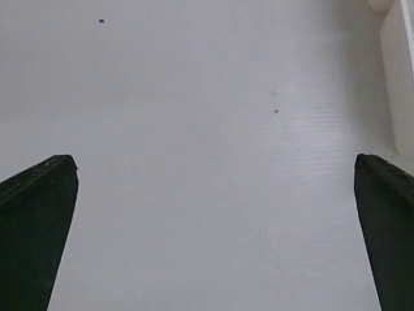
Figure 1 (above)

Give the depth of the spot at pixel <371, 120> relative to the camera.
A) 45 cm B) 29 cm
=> A) 45 cm
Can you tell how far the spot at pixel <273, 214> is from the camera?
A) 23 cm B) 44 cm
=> B) 44 cm
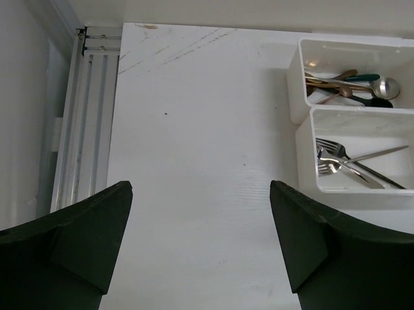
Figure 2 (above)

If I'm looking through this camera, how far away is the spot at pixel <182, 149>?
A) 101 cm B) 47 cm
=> B) 47 cm
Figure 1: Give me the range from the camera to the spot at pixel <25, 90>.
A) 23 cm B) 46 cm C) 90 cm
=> B) 46 cm
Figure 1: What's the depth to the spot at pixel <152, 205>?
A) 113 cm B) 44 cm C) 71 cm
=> B) 44 cm
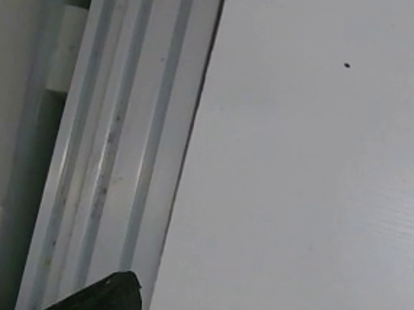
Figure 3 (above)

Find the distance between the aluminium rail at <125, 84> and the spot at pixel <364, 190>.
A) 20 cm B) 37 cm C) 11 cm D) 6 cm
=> A) 20 cm
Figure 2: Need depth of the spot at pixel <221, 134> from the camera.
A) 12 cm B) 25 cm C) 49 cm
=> C) 49 cm
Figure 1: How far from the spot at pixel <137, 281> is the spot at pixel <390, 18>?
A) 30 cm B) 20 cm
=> A) 30 cm
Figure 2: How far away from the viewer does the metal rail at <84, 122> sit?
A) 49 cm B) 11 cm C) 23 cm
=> A) 49 cm
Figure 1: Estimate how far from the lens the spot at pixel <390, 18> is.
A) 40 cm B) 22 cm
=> A) 40 cm
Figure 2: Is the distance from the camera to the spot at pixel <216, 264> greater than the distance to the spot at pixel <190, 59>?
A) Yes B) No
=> B) No
